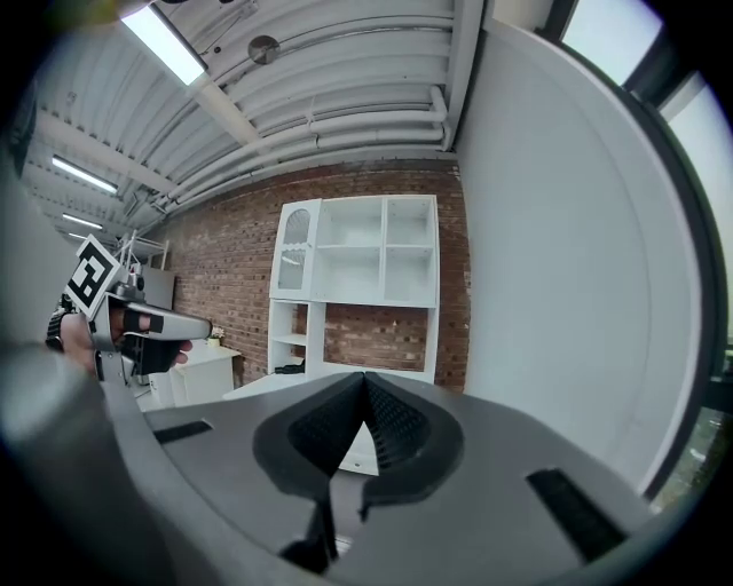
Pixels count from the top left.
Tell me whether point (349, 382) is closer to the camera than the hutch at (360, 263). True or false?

True.

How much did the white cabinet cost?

Can't tell from the photo.

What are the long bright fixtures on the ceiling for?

Lighting the room.

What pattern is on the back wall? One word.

Brick

